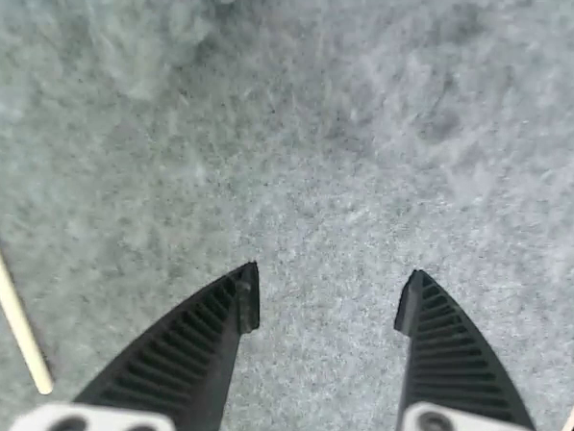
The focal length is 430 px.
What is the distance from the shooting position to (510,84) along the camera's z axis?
0.147m

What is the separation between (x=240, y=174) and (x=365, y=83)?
55 millimetres

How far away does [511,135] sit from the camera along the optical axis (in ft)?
0.498

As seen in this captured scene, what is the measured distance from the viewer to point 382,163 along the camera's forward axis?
157 mm

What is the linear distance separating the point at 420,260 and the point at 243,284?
0.254 feet

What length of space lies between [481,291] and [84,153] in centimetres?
16.0

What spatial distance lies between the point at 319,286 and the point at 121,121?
0.319 feet

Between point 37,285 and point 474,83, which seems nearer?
point 474,83

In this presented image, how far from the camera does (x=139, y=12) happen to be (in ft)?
0.393

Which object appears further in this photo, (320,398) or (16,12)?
(320,398)

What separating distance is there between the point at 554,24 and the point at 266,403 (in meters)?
0.180

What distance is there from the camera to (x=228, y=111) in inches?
6.12

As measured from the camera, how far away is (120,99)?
157 mm

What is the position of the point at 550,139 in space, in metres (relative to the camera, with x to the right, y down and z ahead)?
(0.092, -0.027, 0.151)

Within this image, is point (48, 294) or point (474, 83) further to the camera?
point (48, 294)

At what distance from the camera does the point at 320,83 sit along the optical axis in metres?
0.151

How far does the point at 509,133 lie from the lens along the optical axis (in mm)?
152

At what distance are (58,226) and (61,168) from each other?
0.023 metres

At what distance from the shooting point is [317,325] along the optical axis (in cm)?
17.7

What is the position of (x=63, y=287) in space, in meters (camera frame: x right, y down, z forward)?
(-0.091, 0.029, 0.179)

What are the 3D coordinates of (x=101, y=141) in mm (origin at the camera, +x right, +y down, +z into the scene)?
(-69, -27, 162)
